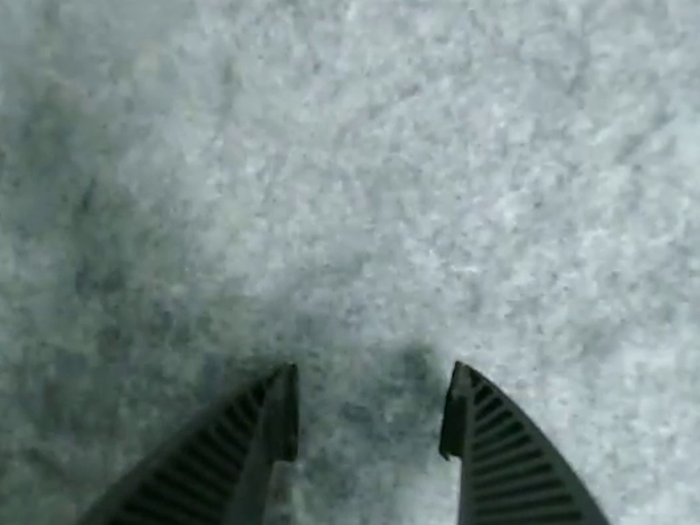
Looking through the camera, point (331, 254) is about 14 cm away.
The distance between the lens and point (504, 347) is 13 cm.
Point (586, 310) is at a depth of 13 cm.
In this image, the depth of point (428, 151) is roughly 14 cm.
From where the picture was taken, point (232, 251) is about 14 cm away.
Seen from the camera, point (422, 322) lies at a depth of 14 cm.
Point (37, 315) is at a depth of 14 cm.
